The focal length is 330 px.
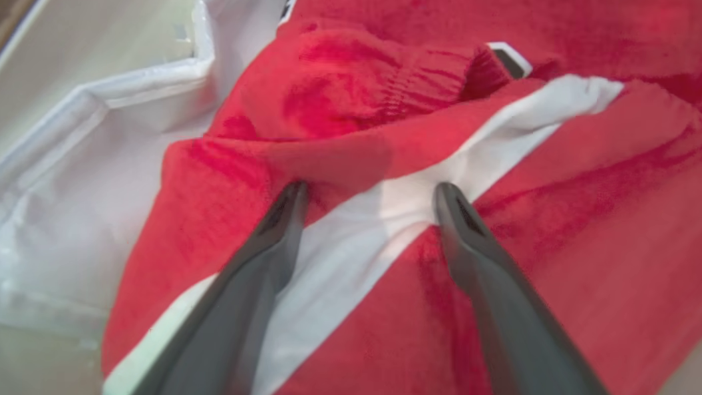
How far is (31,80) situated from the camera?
218mm

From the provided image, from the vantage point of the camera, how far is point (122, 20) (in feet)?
0.725

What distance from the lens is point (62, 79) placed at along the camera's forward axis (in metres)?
0.219

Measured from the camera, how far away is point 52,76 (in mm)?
219

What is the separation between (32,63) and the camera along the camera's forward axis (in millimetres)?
218

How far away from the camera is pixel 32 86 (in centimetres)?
21.8
